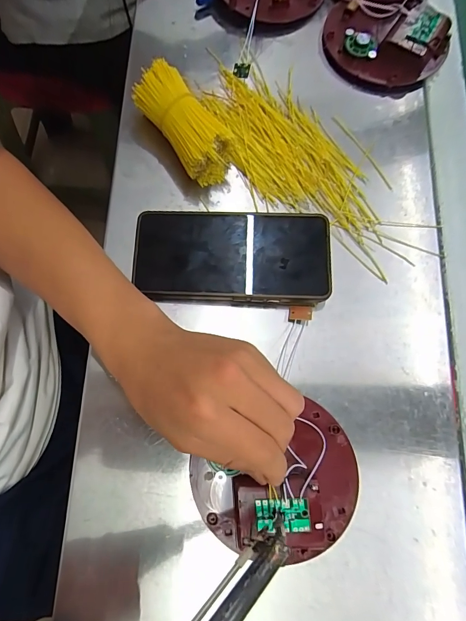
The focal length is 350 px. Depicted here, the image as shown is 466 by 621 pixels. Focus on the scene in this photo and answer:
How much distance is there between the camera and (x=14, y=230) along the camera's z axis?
257 mm

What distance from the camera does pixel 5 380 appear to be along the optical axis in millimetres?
298

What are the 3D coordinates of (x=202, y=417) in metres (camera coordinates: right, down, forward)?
(-0.018, 0.059, 0.182)

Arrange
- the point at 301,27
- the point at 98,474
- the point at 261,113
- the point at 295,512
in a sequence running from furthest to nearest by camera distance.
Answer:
the point at 98,474
the point at 301,27
the point at 261,113
the point at 295,512

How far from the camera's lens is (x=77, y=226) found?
28.3cm

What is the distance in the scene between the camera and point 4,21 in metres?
0.634

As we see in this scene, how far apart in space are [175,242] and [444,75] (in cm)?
31.7

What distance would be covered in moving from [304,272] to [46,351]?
0.275m

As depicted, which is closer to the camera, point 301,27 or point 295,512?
point 295,512

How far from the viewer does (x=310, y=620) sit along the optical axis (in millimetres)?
235

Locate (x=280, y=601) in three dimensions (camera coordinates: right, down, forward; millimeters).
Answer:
(31, 206, 234)

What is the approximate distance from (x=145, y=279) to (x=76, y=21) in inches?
21.75

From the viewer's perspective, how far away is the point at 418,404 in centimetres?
29.3

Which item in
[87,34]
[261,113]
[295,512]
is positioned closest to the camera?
[295,512]

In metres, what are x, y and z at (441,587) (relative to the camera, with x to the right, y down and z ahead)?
(0.144, 0.199, 0.255)

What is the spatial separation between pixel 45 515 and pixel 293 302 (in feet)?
1.009

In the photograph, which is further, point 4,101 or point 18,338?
point 4,101

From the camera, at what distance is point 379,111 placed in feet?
1.259

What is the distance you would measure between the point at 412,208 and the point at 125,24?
0.562 meters

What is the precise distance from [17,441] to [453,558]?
37.1cm

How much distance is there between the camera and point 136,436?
56.1 centimetres

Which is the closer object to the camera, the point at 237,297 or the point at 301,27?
the point at 237,297

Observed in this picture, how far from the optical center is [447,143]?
1.243 ft
